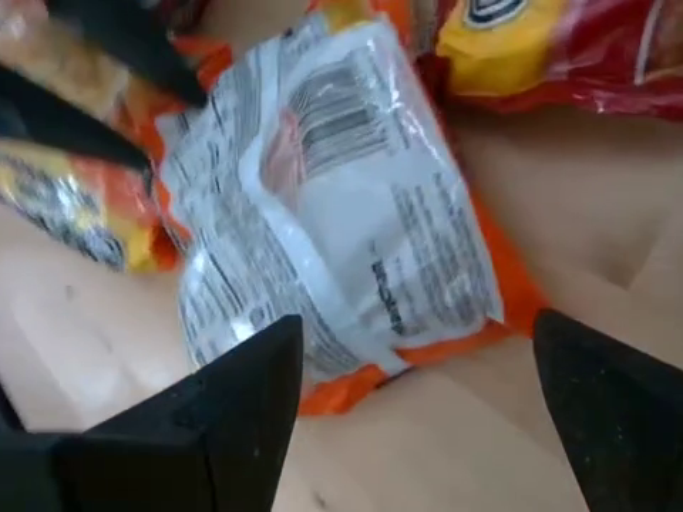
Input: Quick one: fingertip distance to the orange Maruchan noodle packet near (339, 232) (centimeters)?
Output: 3.4 centimetres
